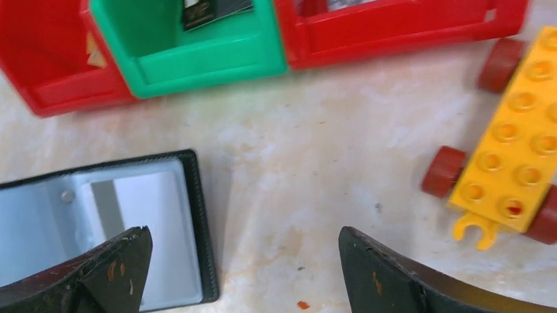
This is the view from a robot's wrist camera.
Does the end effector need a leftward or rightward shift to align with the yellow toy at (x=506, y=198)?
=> right
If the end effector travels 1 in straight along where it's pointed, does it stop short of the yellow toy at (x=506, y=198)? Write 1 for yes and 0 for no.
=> 0
